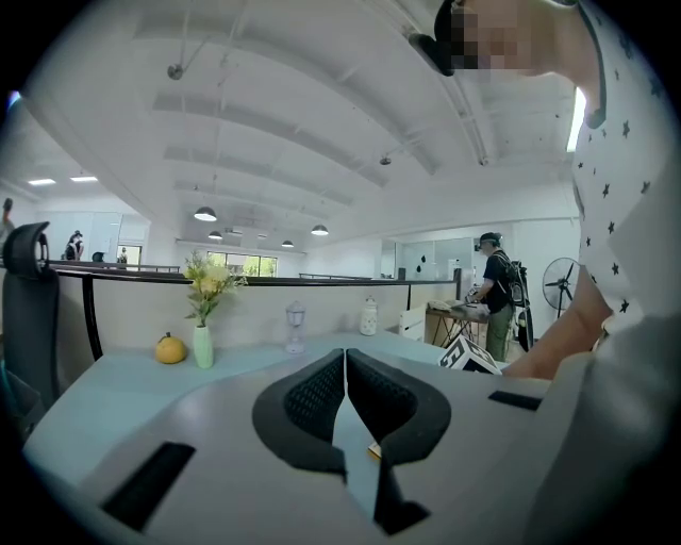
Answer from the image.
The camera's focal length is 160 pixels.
Depth estimate for the desk at (454, 312), please.
A. 65 cm
B. 136 cm
-> B
Along the viewing direction, how far away is the surface at (286, 244)?
A. 530 cm
B. 2343 cm
C. 1114 cm
-> A
Which is the far one, the surface at (256, 266) or the surface at (337, 162)?
A. the surface at (256, 266)
B. the surface at (337, 162)
-> A
Estimate how far from the lens the surface at (324, 186) is.
A. 312 cm
B. 450 cm
-> B
